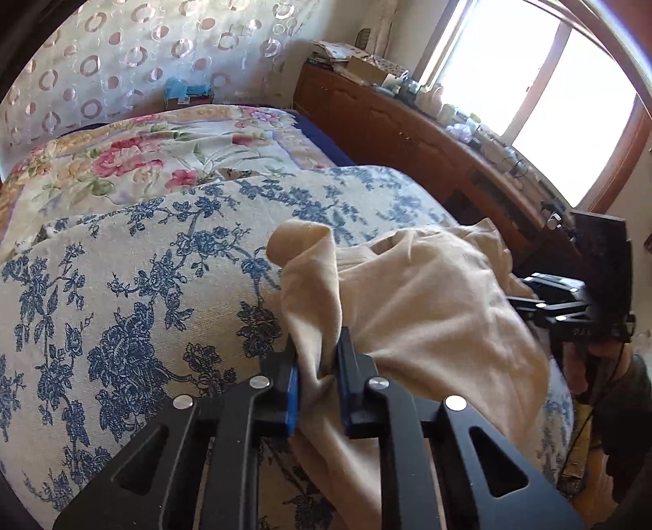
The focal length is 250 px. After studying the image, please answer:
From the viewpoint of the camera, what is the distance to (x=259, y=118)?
98.4cm

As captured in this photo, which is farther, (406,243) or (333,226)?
(333,226)

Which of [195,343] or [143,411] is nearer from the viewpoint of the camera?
[143,411]

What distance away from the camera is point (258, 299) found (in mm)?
145

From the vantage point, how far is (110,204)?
0.449 m

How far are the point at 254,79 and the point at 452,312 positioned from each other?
6.596ft

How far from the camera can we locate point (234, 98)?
1.449 m

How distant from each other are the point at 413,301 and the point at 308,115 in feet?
6.488

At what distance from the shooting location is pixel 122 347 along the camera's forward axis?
0.099 meters

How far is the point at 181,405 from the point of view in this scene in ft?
0.207

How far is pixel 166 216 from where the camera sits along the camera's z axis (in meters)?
0.157

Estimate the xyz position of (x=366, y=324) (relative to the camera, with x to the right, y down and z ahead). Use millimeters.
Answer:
(27, 29, 142)

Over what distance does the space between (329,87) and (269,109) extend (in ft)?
2.159

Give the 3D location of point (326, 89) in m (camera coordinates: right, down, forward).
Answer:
(0.048, -1.329, 1.454)

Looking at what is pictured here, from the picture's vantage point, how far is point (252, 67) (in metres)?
1.316

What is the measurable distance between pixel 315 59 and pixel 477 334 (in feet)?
7.073

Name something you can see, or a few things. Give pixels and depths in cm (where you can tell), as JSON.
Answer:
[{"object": "pink-flowered blanket", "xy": [162, 150], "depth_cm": 63.7}, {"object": "cream garment", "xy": [428, 309], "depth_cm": 15.0}, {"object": "bright window", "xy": [529, 102]}, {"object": "wooden cabinet", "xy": [387, 122], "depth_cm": 122.8}]

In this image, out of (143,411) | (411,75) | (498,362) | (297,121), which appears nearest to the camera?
(143,411)
